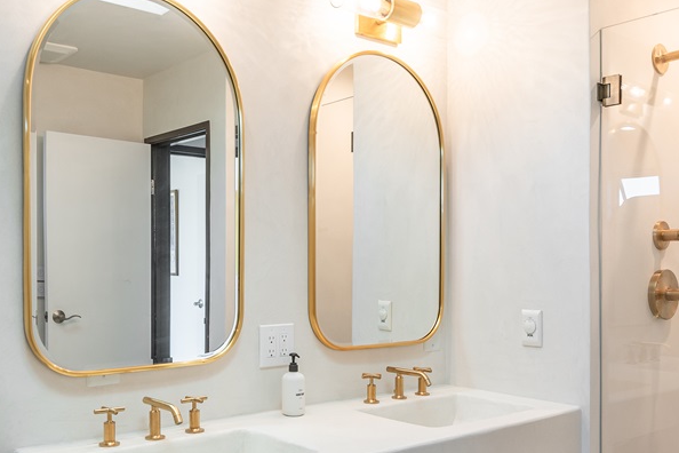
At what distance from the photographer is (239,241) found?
2.02m

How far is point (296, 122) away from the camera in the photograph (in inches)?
86.4

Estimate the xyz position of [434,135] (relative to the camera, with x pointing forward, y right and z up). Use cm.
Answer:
(258, 33, 31)

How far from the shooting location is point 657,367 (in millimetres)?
2198

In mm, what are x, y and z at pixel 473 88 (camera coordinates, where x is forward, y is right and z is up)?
(2546, 450, 460)

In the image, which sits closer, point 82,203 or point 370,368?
point 82,203

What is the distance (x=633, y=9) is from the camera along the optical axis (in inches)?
95.4

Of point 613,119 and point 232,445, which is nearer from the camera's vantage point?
point 232,445

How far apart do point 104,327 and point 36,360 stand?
18 centimetres

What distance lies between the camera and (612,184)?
2231 millimetres

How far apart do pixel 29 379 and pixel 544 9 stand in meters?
1.83

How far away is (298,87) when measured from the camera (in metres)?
2.20

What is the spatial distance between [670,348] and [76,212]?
5.63 feet

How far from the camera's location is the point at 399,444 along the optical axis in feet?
5.59

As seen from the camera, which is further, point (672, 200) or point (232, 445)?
point (672, 200)

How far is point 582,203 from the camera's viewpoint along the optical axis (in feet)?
7.24

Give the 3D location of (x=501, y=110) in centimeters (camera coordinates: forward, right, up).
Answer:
(246, 52, 37)

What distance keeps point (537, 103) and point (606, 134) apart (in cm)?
23

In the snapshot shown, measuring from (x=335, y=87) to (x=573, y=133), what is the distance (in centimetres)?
72

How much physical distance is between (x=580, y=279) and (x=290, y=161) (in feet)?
3.03

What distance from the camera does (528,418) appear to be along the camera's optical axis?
6.66 ft
